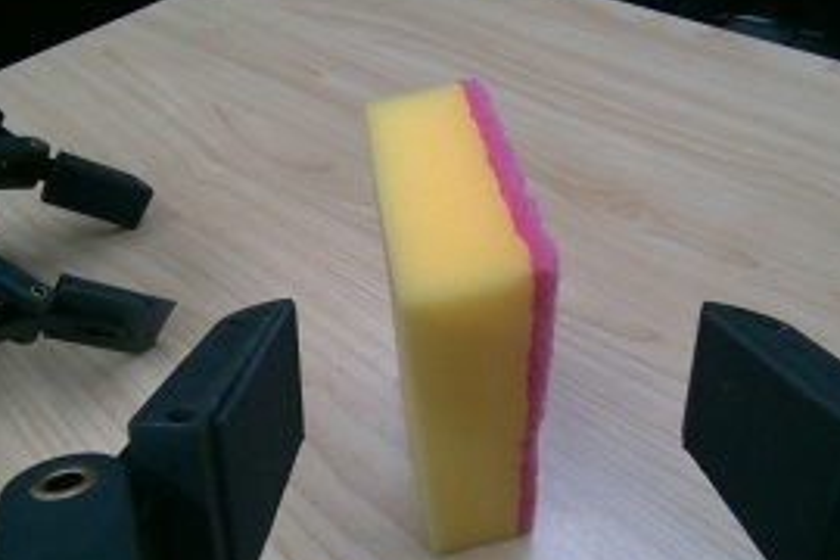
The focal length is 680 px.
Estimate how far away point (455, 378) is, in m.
0.135
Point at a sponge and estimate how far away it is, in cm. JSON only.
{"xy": [471, 250], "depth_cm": 12.2}
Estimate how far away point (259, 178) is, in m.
0.331
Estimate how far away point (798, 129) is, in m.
0.327
